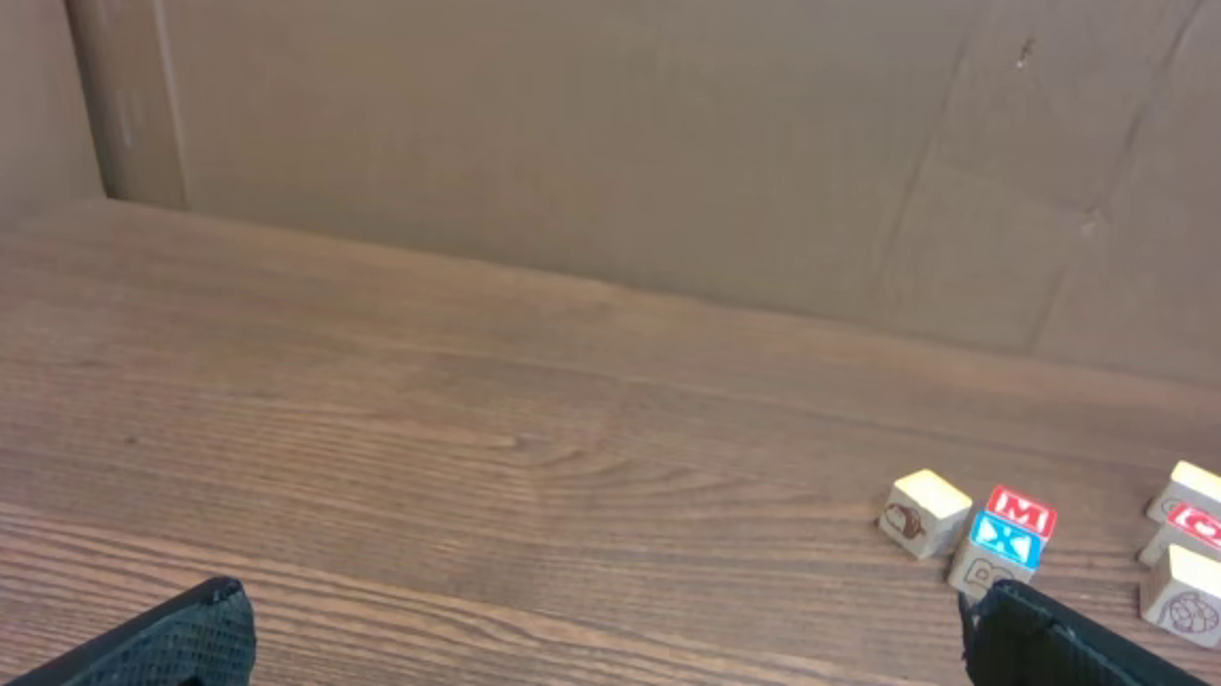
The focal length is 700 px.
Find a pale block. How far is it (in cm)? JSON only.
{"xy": [1194, 603], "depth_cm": 32.4}
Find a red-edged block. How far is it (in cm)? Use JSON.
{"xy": [1015, 508], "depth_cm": 35.5}
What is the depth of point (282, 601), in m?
0.286
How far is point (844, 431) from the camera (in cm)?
45.3
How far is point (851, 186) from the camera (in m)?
0.559
